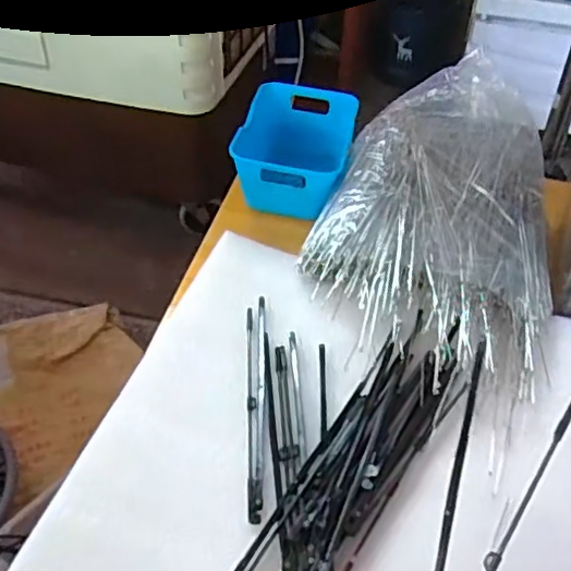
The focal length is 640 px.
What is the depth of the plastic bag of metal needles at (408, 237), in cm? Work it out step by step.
Opposite edges: (489, 58), (492, 471)
True size ≈ 35.1 cm
Size in pixels = √((492 − 489)² + (471 − 58)²) = 413 px
Depth = focal length × true size / size in pixels = 640 × 35.1 / 413 = 54.4 cm
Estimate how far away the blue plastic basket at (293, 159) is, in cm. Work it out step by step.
Opposite edges: (304, 85), (279, 215)
True size ≈ 13.2 cm
Size in pixels = √((304 − 279)² + (215 − 85)²) = 132 px
Depth = focal length × true size / size in pixels = 640 × 13.2 / 132 = 64.0 cm
